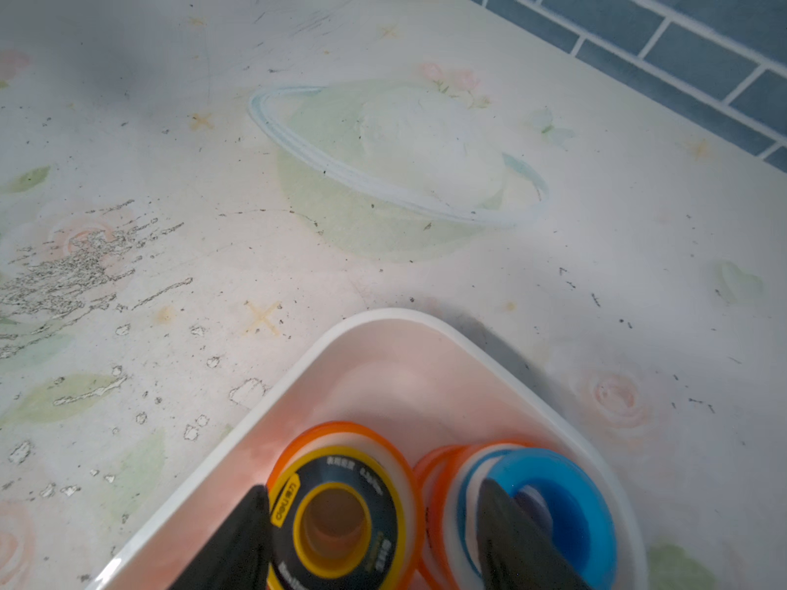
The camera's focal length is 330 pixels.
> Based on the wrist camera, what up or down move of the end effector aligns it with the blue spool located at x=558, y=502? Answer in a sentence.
Seen from the wrist camera, the blue spool located at x=558, y=502 sits off the gripper axis vertically, at 44 mm down.
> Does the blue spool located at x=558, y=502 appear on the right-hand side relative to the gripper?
yes
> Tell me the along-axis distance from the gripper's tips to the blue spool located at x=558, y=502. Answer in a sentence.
Along the tool axis, the blue spool located at x=558, y=502 sits beyond the tool tip by 29 mm.
